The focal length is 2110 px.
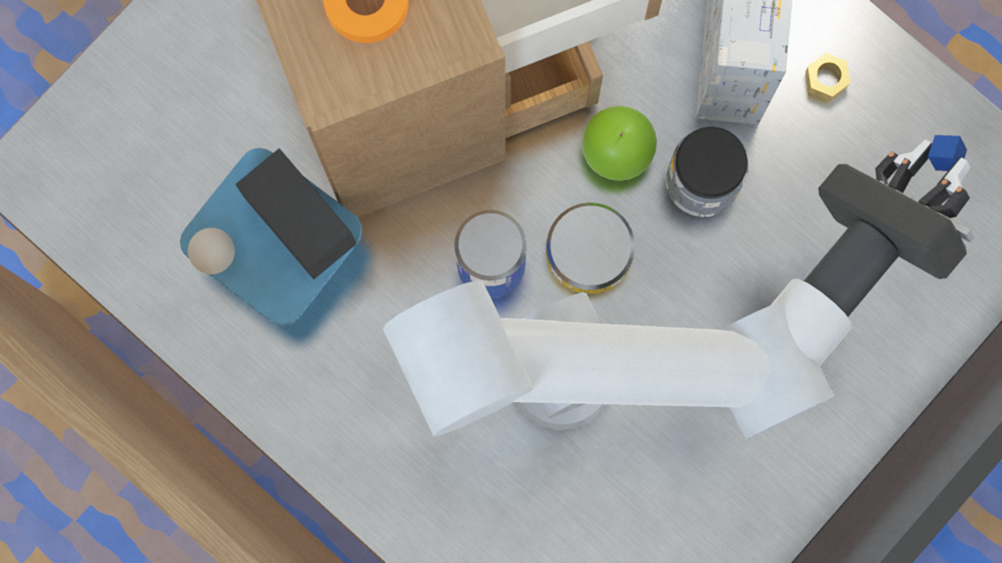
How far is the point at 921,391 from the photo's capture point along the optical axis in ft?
6.644

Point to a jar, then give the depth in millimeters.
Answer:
(707, 171), 1960 millimeters

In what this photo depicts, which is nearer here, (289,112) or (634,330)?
(634,330)

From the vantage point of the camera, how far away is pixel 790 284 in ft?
5.483

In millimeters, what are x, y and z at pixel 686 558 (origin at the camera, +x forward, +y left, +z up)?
(2002, -177, -264)

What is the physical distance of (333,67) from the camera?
1.669 m

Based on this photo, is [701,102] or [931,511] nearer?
[931,511]

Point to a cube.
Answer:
(946, 151)

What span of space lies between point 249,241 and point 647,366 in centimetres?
54.4

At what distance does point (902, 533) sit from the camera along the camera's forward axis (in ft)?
5.663

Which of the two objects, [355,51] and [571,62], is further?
[571,62]

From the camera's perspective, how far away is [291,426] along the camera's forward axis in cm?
202.2

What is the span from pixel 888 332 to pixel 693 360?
0.506 meters

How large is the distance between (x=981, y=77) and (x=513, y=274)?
104.9 cm

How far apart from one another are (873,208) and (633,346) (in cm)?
25.1

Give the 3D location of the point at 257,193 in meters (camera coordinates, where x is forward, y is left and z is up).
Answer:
(1.905, 0.220, 0.080)

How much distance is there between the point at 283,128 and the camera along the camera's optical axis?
2065mm

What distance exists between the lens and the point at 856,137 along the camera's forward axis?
2.062 meters

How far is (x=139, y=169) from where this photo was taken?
2060mm
